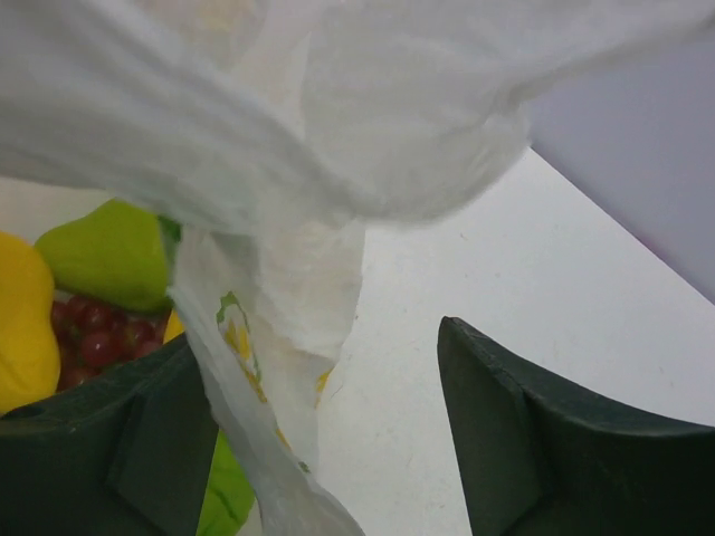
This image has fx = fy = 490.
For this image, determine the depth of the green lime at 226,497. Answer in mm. 211 mm.
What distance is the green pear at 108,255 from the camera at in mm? 243 mm.
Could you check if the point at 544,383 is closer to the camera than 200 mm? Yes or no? Yes.
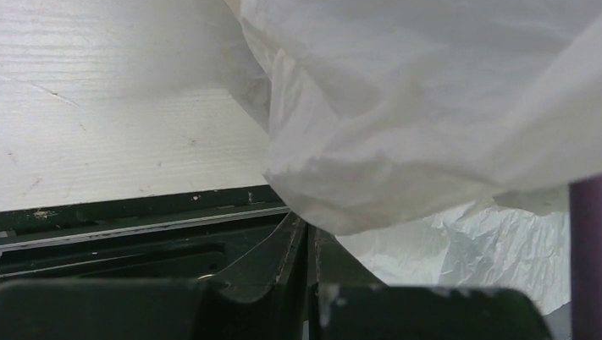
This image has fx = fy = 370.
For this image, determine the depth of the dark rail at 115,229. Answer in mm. 262 mm.
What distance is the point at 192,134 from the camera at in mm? 232 mm.
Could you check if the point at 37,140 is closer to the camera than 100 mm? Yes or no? No.
